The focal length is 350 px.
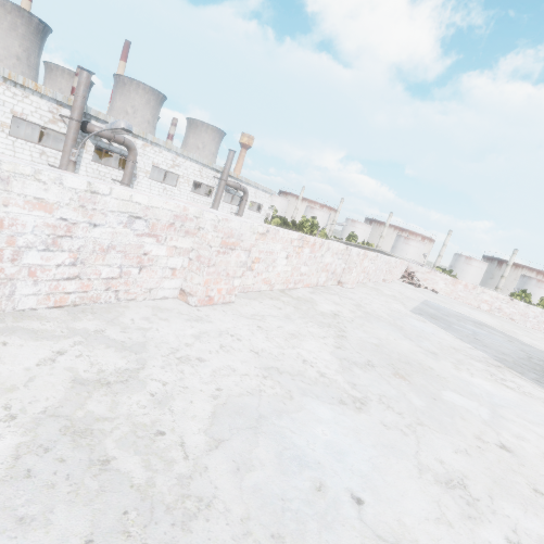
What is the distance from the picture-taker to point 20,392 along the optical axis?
4.52 ft

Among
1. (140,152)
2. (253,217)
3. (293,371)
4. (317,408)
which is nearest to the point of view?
(317,408)

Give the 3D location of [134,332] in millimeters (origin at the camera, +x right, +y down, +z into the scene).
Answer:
(-856, 380, 2172)

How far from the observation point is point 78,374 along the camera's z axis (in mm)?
1605

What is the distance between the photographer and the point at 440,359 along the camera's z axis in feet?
13.1

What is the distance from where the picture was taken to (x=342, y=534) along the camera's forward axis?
1.21 metres

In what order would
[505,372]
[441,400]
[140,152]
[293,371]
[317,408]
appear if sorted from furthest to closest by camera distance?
1. [140,152]
2. [505,372]
3. [441,400]
4. [293,371]
5. [317,408]

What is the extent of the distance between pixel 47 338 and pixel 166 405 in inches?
29.9

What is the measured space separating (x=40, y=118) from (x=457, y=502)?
2359 cm

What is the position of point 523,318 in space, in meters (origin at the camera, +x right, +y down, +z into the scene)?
(9.42, 1.76, 12.83)

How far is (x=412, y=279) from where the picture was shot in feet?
46.7

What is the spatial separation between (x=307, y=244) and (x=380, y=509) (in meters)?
3.87

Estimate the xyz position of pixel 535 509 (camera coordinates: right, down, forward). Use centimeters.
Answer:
(134, 121, 173)

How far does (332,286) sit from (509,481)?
4.86 m

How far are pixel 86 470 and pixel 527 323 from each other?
50.8ft

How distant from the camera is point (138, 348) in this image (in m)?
2.01

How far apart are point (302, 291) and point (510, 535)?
3841mm

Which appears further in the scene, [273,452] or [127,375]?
[127,375]

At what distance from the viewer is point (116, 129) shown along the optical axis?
1126 cm

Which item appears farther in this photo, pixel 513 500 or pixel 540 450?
pixel 540 450

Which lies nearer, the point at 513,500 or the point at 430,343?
the point at 513,500

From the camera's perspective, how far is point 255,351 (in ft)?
8.22

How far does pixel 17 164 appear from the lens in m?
1.71
